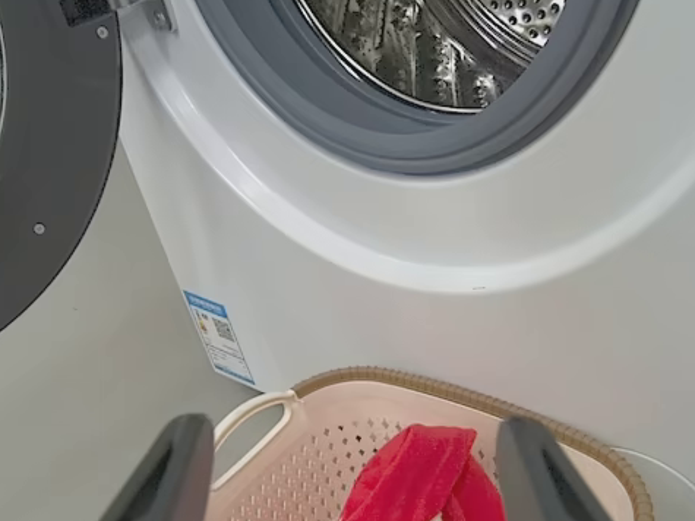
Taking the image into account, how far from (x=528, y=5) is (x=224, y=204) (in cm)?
35.9

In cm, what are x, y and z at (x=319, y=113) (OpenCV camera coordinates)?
(-2.1, -10.4, 54.7)

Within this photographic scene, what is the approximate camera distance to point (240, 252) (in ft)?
2.180

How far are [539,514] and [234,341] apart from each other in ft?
2.294

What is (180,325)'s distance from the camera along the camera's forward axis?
3.335 ft

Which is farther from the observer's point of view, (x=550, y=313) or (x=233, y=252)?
(x=233, y=252)

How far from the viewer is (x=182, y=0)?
57.9cm

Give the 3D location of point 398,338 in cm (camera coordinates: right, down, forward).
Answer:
(4.1, 6.4, 58.0)

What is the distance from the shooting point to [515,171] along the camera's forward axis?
1.510ft

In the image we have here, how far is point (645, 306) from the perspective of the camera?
422 millimetres

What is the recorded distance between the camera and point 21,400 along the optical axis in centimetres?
94.3

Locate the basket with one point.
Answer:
(252, 435)

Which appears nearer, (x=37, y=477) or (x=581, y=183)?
(x=581, y=183)

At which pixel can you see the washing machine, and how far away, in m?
(641, 234), 0.400 m

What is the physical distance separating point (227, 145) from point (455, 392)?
0.279 m

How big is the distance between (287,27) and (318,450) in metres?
0.346

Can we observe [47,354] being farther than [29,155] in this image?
Yes

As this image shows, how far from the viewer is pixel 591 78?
1.332 feet

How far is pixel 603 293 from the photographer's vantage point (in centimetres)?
43.4
